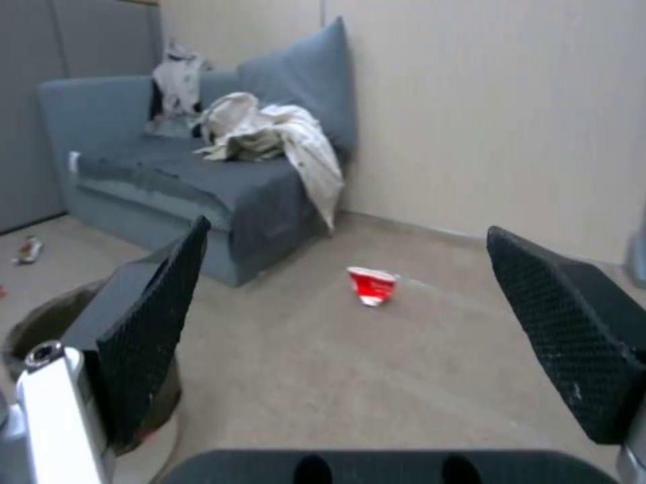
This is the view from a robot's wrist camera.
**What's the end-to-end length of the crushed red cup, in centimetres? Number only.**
13.6

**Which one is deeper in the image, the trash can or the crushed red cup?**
crushed red cup

